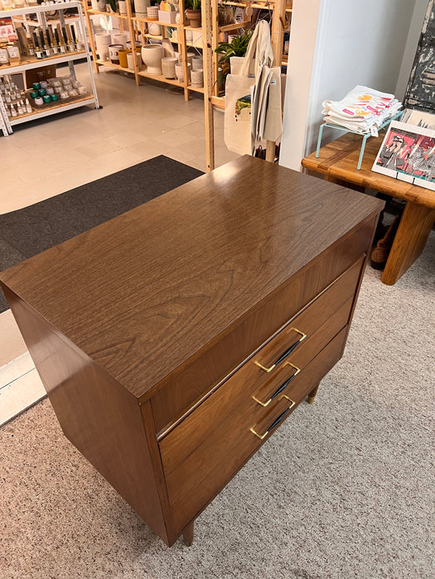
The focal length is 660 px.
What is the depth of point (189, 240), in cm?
199.7
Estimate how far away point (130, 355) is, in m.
1.73
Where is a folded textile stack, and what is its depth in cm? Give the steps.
Pixel: (361, 109)
Endpoints: (323, 114), (401, 105)
Size in pixels = √((401 − 323)² + (114 − 105)²) = 79 px
Physical size ≈ 34.4 cm
Depth = focal length × physical size / size in pixels = 660 × 34.4 / 79 = 287.4 cm
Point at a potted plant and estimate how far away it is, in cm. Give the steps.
Pixel: (231, 52)
Endpoints: (218, 86), (245, 31)
Size in pixels = √((245 − 218)² + (86 − 31)²) = 61 px
Physical size ≈ 33.0 cm
Depth = focal length × physical size / size in pixels = 660 × 33.0 / 61 = 357.0 cm
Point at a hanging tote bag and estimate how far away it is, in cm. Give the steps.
Pixel: (240, 104)
Endpoints: (234, 152), (257, 26)
Size in pixels = √((257 − 234)² + (152 − 26)²) = 128 px
Physical size ≈ 63.6 cm
Depth = focal length × physical size / size in pixels = 660 × 63.6 / 128 = 327.9 cm
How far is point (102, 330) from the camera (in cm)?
177.0
